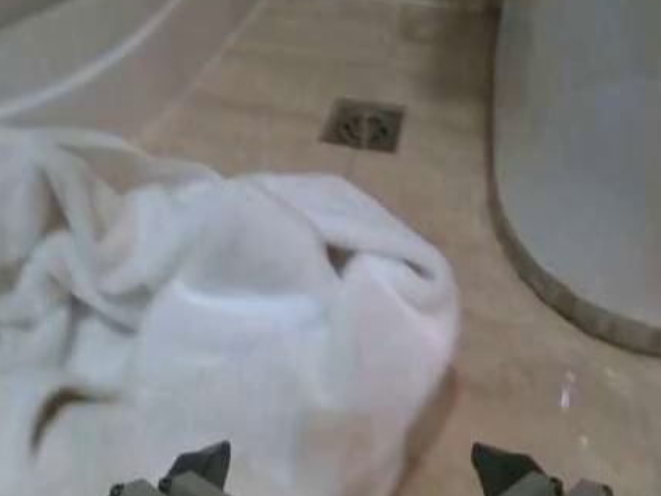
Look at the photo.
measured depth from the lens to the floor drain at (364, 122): 719 millimeters
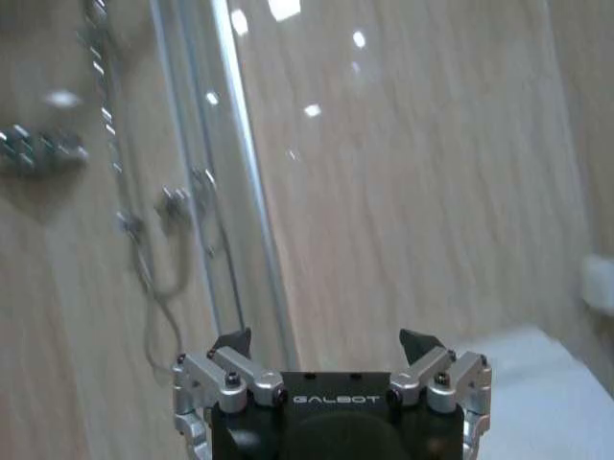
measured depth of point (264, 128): 1159 millimeters
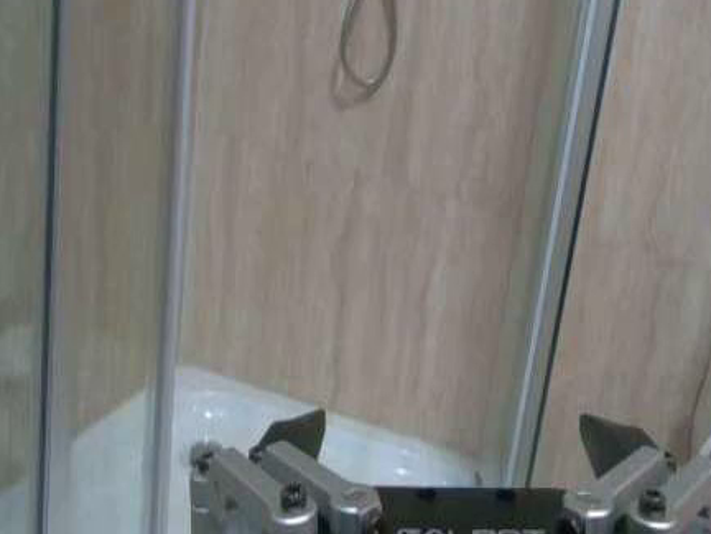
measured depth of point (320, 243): 1293 millimeters
